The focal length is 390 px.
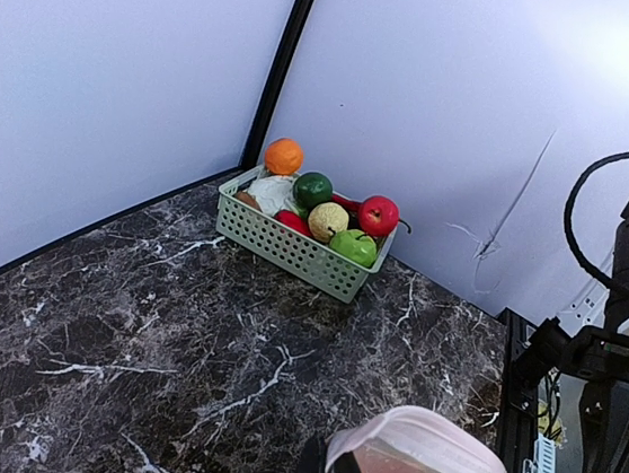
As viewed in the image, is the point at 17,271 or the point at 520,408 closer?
the point at 17,271

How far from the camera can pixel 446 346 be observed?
0.631m

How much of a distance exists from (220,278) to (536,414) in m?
0.580

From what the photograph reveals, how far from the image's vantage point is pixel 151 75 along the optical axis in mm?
547

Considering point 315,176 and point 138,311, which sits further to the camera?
point 315,176

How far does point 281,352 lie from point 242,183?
0.334 metres

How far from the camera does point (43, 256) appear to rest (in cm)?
46.7

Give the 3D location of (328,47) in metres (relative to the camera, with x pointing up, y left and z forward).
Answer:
(0.418, -0.030, 0.791)

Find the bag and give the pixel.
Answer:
(430, 454)

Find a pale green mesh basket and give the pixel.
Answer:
(289, 246)

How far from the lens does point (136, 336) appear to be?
1.425 feet

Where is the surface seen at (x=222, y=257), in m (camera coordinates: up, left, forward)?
(-0.035, 0.150, 0.621)

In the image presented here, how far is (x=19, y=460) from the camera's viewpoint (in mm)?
252

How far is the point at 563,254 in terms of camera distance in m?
0.716

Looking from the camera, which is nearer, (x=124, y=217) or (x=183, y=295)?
(x=183, y=295)

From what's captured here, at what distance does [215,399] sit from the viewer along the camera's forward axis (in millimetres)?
409

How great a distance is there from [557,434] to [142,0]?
3.125 feet

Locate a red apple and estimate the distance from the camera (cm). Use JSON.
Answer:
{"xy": [379, 213], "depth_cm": 68.1}

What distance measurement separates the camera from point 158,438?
341 mm

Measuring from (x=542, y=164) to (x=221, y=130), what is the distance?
2.239ft
